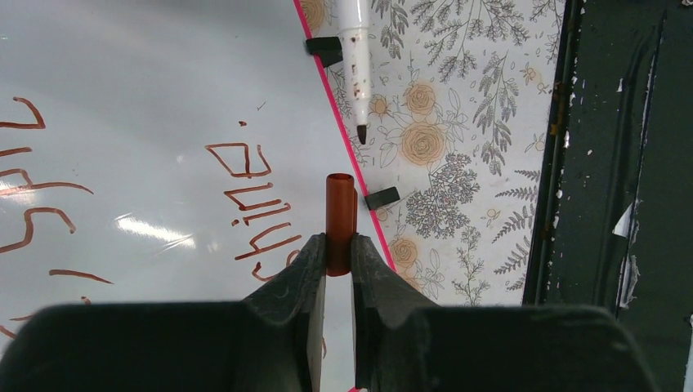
Distance of the brown-red marker cap @ (341, 214) from the lens?
13.5 centimeters
Please work out how wide the brown-red marker cap @ (341, 214) is.
1.2 centimeters
What's the real length of the brown-red marker cap @ (341, 214), longest dimension?
4.0 centimeters
